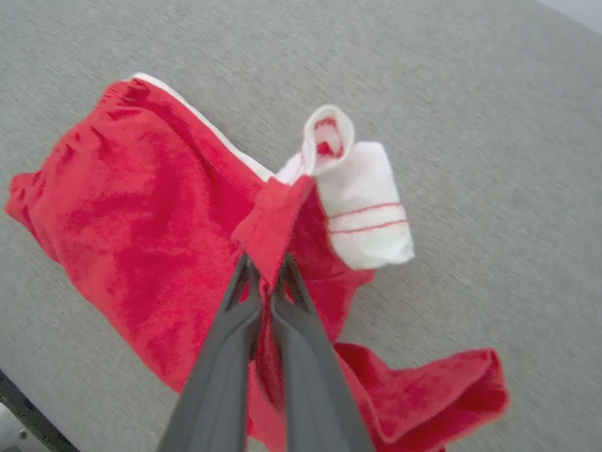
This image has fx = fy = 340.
Relative to the camera, pixel (156, 206) sits at a depth of 17.6 centimetres.
The range offset of pixel (362, 43) beyond pixel (409, 314) is 5.0 centimetres.
From the lens, pixel (445, 286) is about 21.3 centimetres away.
The range from the camera to pixel (592, 170) is 24.5 centimetres.
From the look of it, pixel (142, 317) is 17.0 centimetres from the camera.
Pixel (180, 213) is at a depth of 18.3 centimetres.
